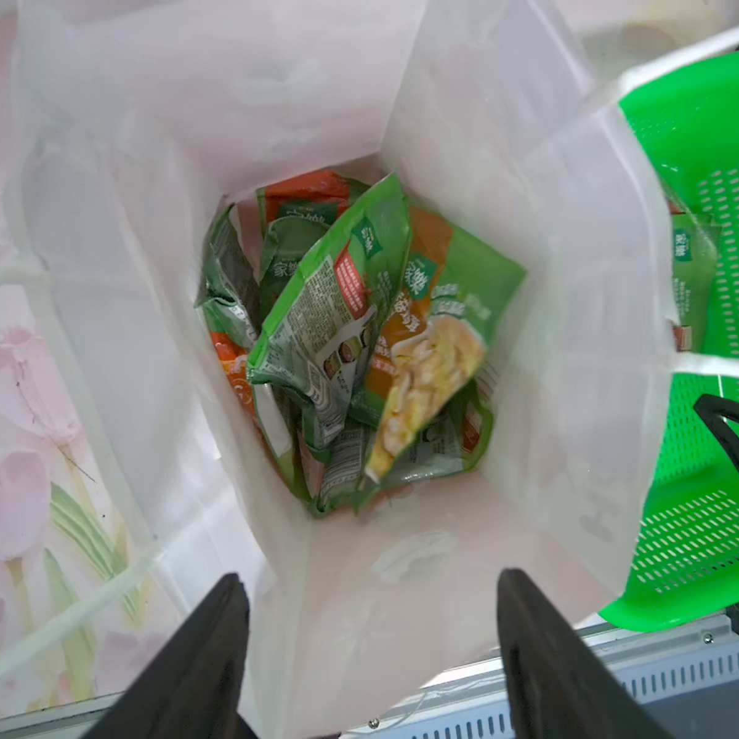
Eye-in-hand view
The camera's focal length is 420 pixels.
In gripper-forward terms, how far away is the bag at <165, 116> from the tips? 13.3 centimetres
Between the green packet at <313, 350> and the basket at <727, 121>, which sits closer to the tool tip? The green packet
I need to center on the bag at <165, 116>. Shift left or right? Left
I'm the arm. In my wrist camera, how far is the bag at <165, 116> above or below where I'm pointing? Up 9.5 centimetres
